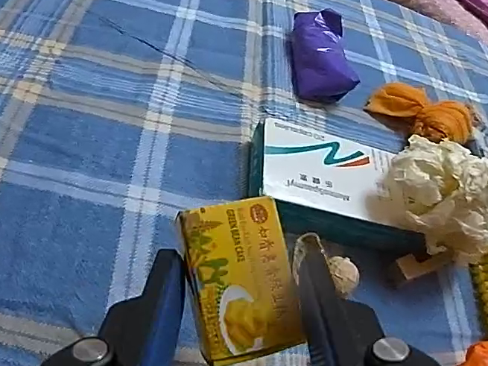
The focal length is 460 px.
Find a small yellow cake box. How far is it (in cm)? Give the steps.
Location: (238, 260)
Opposite edges: (225, 203), (255, 357)
Span in pixels = √((255 - 225)² + (357 - 203)²) = 157 px
True span ≈ 4.1 cm
Distance from the camera = focal length × true span / span in pixels = 460 × 4.1 / 157 = 12.0 cm
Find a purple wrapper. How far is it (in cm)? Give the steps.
Location: (325, 75)
Opposite edges: (291, 59), (344, 53)
Span in pixels = √((344 - 291)² + (59 - 53)²) = 53 px
True span ≈ 3.3 cm
Distance from the camera = focal length × true span / span in pixels = 460 × 3.3 / 53 = 28.6 cm
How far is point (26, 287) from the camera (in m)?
0.145
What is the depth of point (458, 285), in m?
0.206
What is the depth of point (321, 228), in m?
0.194
